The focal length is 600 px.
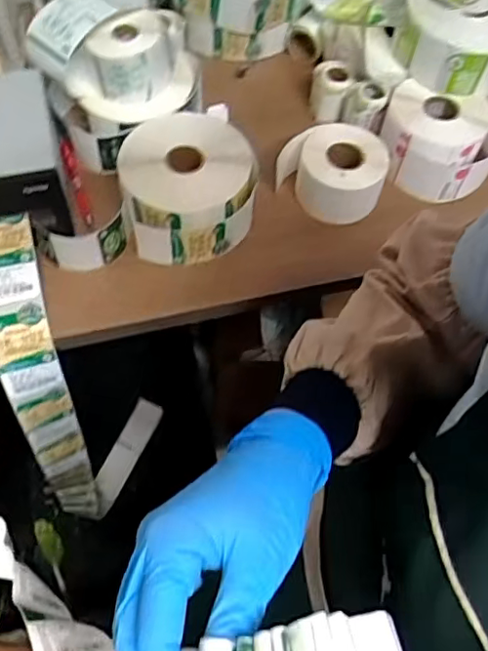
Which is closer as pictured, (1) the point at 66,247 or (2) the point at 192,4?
(1) the point at 66,247

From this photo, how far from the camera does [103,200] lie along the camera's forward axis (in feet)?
2.582

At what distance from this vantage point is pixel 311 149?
0.692 metres

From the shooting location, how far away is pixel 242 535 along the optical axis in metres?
0.283

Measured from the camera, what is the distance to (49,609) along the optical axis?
0.526m

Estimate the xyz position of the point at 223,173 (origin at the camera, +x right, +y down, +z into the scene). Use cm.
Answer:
(-2.3, -17.5, 68.6)

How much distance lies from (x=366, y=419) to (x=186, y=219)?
1.187ft

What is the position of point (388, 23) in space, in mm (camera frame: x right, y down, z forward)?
(187, -389, 775)

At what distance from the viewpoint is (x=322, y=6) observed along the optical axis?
77.7 cm

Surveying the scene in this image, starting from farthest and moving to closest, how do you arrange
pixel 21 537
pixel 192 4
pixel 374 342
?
pixel 21 537
pixel 192 4
pixel 374 342

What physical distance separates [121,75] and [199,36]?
158 millimetres

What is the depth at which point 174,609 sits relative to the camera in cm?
25.9

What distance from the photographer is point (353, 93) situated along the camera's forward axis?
2.461 feet

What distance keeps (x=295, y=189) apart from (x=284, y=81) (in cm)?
23.7

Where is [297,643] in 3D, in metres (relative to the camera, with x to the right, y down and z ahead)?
(0.022, 0.135, 0.253)

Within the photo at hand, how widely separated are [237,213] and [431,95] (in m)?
0.294

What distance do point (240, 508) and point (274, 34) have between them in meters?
0.716

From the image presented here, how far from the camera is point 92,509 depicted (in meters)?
1.111

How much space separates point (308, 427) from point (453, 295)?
0.447 ft

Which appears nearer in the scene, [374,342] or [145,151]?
[374,342]

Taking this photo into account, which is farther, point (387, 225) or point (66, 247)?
point (387, 225)

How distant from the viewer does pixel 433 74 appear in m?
0.710

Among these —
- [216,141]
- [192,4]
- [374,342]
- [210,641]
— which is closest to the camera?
[210,641]
